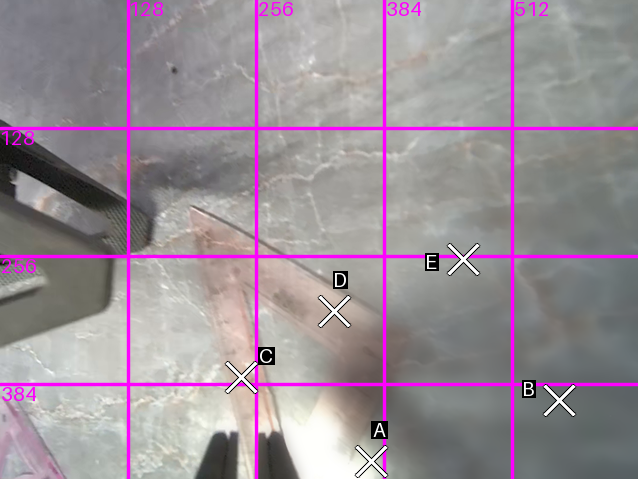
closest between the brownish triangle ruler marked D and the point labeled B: the point labeled B
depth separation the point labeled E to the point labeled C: 23 mm
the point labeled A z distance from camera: 117 mm
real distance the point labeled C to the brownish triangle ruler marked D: 41 mm
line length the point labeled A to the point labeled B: 48 mm
